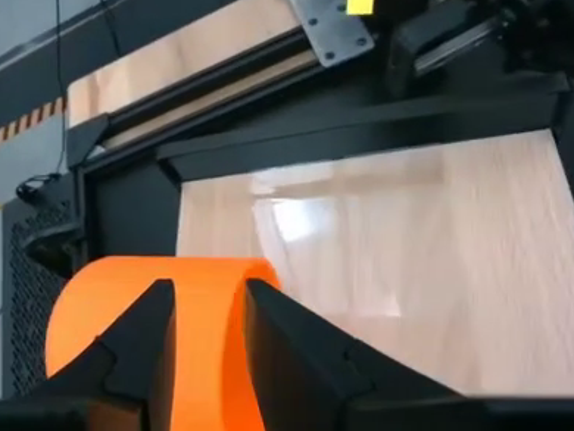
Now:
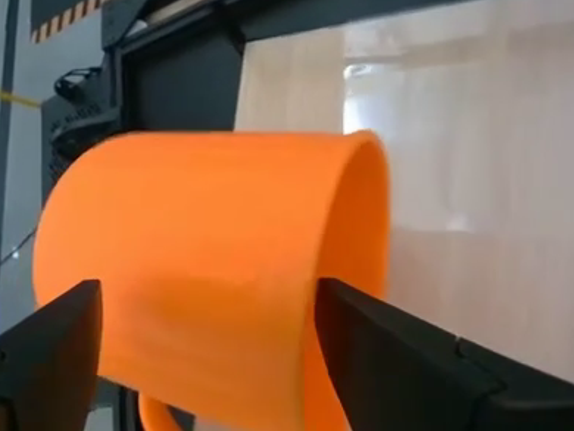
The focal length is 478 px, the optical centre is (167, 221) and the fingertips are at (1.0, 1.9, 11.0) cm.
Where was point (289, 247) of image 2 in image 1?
[208, 336]
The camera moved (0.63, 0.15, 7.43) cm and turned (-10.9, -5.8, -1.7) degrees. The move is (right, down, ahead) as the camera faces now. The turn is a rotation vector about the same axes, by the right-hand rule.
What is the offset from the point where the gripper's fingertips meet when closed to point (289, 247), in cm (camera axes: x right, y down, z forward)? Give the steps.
Match in image 1: (208, 336)
Lens distortion: small
Without the rotation = (208, 336) rotated by (10.9, 5.8, 1.7) degrees = (254, 246)
Shift in x = 254 - 289 = -35 px
Pixels from centre = 254 - 167 = 87 px
Depth = (focal length × move right - pixels from centre × move ahead) / shift = (478 × 0.63 - 87 × 7.43) / (-35) = (301.14 - 646.41) / (-35) = -345.27 / (-35) = 9.9 cm
Right of the camera = (x - centre x) × depth / focal length = (289 - 167) × 9.9 / 478 = 2.5 cm
Down from the camera = (y - centre y) × depth / focal length = (247 - 221) × 9.9 / 478 = 0.5 cm
Offset = (right, down, depth) - fingertips = (2.5, 0.5, 9.9) - (1.0, 1.9, 11.0) = (1.5, -1.4, -1.1) cm
Between the fingers? maybe
